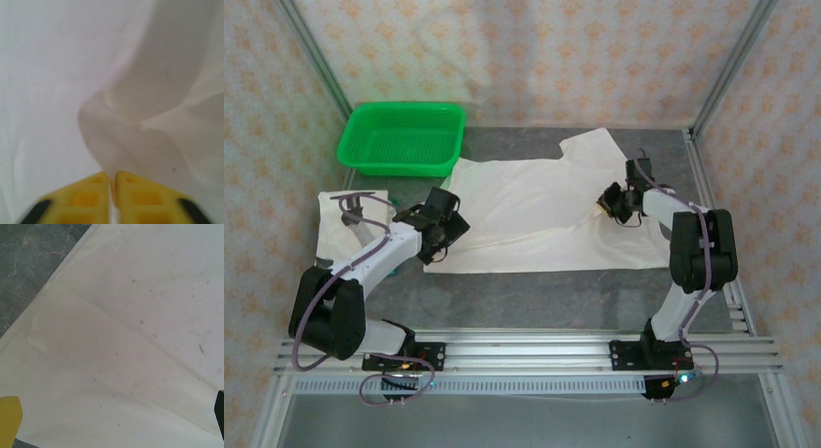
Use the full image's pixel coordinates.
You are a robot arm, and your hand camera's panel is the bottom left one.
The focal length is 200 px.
can u tell if the cloth at (157, 282) is left or right of gripper
Tell me briefly.
Right, that's it.
How much further along its pointing direction must the tool tip go to reach the level of the cloth at (157, 282)? Tell me briefly.
Approx. 9.0 cm.
